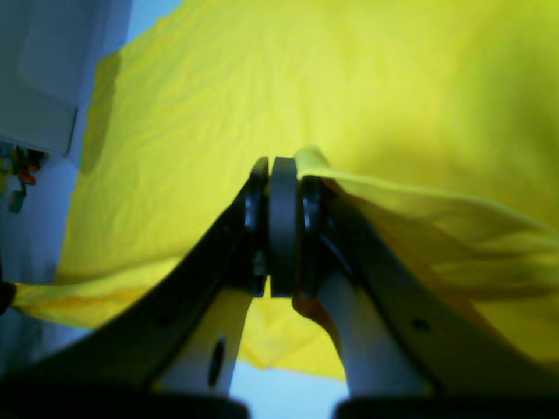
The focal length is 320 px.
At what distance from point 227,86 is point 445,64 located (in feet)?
0.762

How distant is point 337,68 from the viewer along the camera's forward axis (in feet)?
0.885

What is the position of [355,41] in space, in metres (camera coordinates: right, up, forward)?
(0.063, 0.140, 0.263)

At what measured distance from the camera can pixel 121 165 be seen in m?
0.488

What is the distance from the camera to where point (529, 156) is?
0.172m

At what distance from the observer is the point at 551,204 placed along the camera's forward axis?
16.0 cm

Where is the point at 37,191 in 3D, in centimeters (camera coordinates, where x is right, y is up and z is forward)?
(-53.6, 4.1, 72.3)

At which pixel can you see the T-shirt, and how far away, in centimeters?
(382, 88), 23.8 centimeters

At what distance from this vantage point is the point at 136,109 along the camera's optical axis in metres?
0.491

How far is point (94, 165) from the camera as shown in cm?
55.0

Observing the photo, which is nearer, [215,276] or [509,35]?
[215,276]

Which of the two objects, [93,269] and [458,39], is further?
[93,269]

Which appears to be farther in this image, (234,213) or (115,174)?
(115,174)

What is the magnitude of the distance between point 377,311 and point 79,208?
612 millimetres

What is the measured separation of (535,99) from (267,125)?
208 mm

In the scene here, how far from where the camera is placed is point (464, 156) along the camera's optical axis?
0.193 m

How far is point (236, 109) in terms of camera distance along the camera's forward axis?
34.5 cm

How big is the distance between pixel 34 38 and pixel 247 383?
0.713 meters
